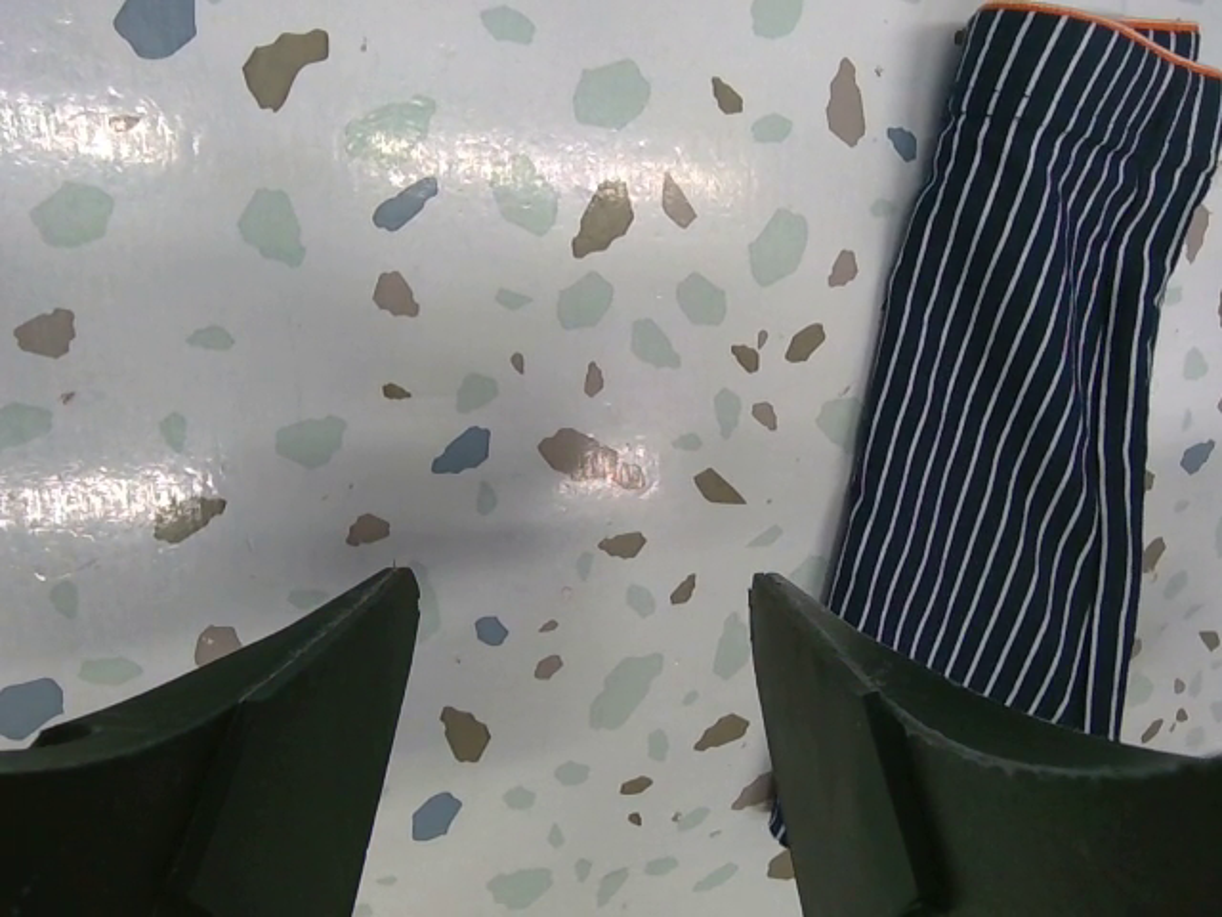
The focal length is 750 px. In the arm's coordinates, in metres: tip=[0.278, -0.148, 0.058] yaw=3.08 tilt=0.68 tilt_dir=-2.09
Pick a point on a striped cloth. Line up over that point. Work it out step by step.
Striped cloth: pixel (990, 562)
Where the gripper would land: (526, 518)
Gap right in the image: about 0.148 m
Gap up in the image: about -0.027 m
Image right, in the arm's axes = (cos(yaw), sin(yaw)) = (cos(3.08), sin(3.08)) = (-0.998, 0.062)
Image up, in the arm's axes = (-sin(yaw), cos(yaw)) = (-0.062, -0.998)
Move = gap right * image right + gap up * image up = 0.148 * (-0.998, 0.062) + (-0.027) * (-0.062, -0.998) = (-0.146, 0.036) m
New position = tip + move = (0.278, -0.148) + (-0.146, 0.036) = (0.132, -0.112) m
Length of the move = sqrt((-0.146)^2 + 0.036^2) = 0.150 m
Lined up before moving (within 0.02 m)? 0.150 >= 0.02, so no
